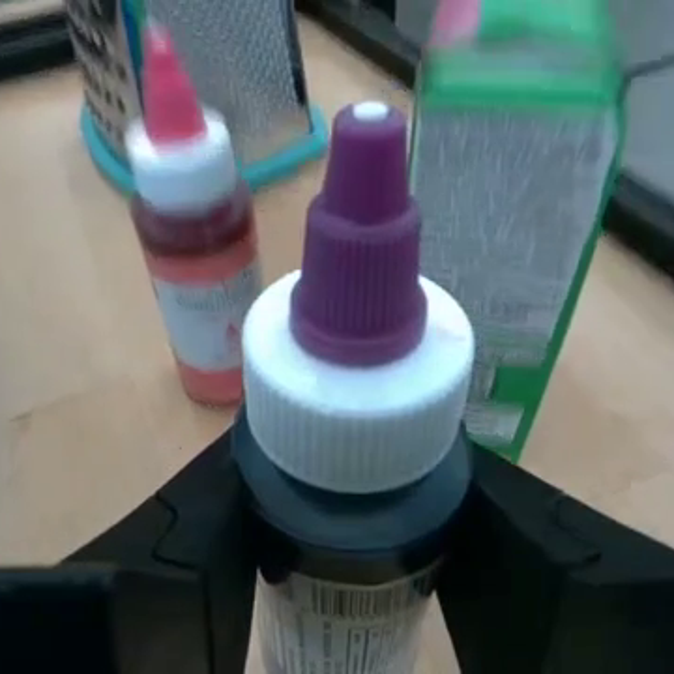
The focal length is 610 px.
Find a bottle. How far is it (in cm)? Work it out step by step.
Position in the image: (190, 206)
Endpoints: (138, 230), (249, 197)
Apparent size = sqrt((249 - 138)^2 + (230 - 197)^2) = 116 px
Real size ≈ 3.1 cm
Distance = focal length * real size / apparent size = 610 * 3.1 / 116 = 16.3 cm
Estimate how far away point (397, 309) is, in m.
0.06
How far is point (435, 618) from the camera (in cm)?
15.9
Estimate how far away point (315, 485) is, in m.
0.07
